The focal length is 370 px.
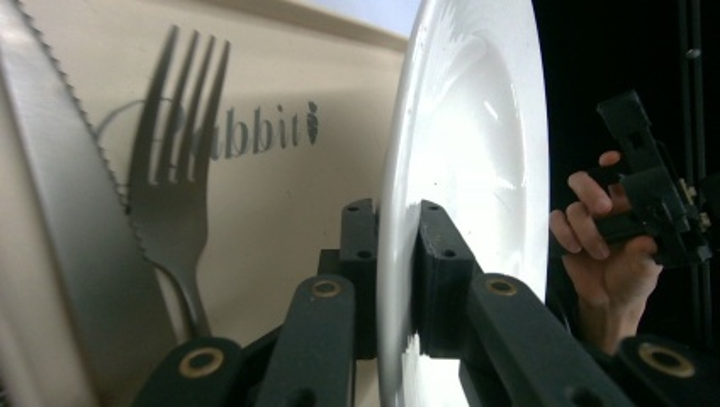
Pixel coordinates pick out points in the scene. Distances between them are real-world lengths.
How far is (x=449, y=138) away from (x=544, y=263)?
0.112m

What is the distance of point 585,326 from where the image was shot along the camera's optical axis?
35.7 centimetres

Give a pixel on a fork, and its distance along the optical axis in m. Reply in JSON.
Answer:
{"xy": [174, 194], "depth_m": 0.109}

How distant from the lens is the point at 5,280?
7.3 cm

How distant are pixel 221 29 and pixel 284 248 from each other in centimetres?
8.4

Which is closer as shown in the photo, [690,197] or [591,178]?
[690,197]

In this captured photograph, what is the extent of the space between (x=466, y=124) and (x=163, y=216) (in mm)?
134

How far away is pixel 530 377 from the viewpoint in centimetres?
4.9

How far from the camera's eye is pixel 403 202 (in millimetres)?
73

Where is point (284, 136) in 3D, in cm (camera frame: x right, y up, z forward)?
(-3.2, 2.8, 15.4)

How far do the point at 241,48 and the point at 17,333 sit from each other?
109 millimetres

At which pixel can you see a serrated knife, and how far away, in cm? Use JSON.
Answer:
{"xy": [60, 211], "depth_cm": 8.2}

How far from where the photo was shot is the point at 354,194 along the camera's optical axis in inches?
7.80

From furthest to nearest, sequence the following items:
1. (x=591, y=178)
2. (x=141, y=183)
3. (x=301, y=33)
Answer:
(x=591, y=178), (x=301, y=33), (x=141, y=183)

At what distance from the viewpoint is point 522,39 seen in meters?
0.171

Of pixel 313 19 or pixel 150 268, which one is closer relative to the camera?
pixel 150 268

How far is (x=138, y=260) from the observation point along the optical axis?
0.096 metres

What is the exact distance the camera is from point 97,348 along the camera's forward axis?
86mm

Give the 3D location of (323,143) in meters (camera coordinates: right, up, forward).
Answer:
(-0.018, 0.029, 0.178)
